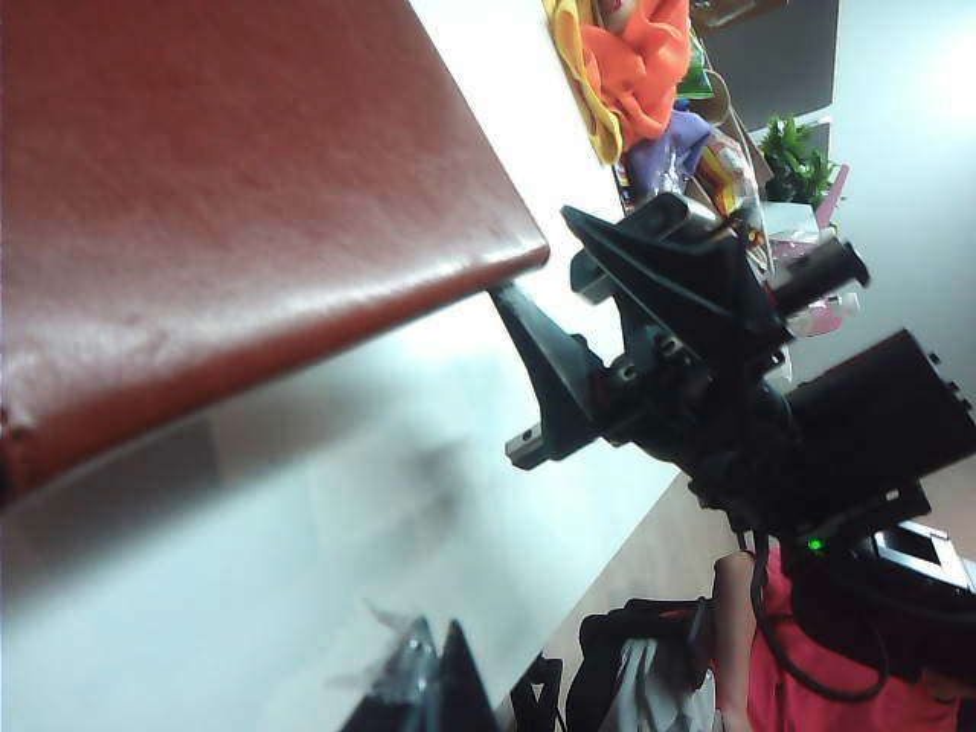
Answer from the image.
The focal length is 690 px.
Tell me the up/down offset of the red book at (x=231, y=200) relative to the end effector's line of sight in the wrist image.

Up 4 cm.

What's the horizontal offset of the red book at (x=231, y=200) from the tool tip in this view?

Left 5 cm.

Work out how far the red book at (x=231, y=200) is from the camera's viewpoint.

16 cm.

